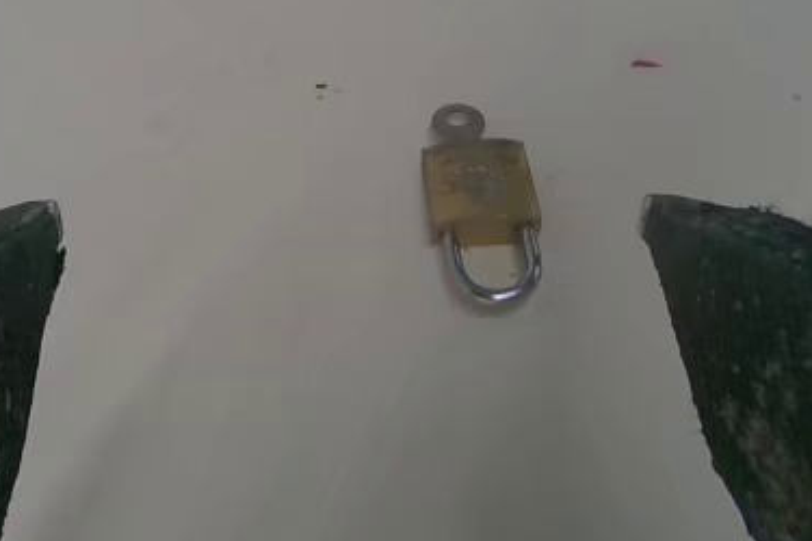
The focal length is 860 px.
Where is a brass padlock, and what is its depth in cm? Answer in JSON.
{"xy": [481, 193], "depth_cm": 18.4}
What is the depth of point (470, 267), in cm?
18.1
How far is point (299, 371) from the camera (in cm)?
17.0
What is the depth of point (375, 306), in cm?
17.8
